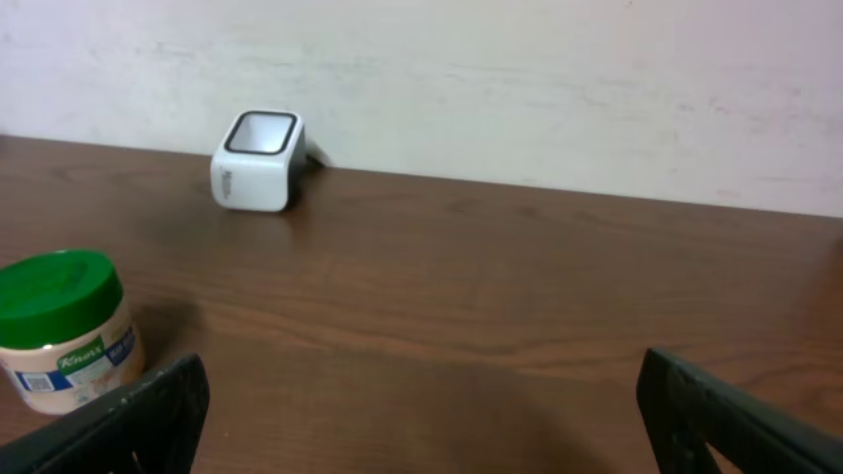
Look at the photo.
Must the end effector translate rightward to align with the jar?
No

Distance from the jaw tips to the jar along the approach axis? Use meters.
Approximately 0.113 meters

